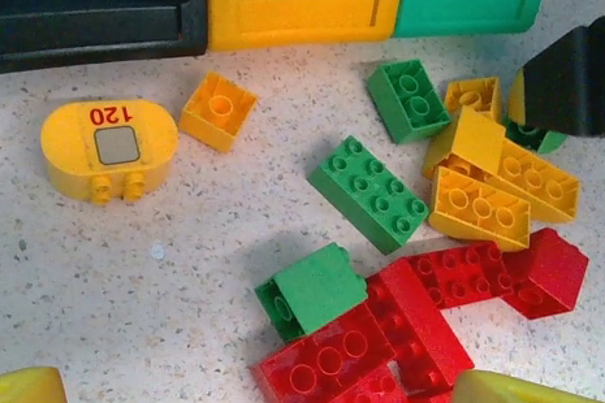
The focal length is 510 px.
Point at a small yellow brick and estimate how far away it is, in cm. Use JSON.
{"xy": [220, 112], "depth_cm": 28.1}
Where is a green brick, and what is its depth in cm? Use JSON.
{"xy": [322, 291], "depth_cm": 23.8}
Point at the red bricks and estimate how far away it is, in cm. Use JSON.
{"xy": [354, 388], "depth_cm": 23.7}
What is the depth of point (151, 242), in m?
0.257
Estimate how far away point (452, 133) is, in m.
0.303
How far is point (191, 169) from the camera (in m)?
0.278
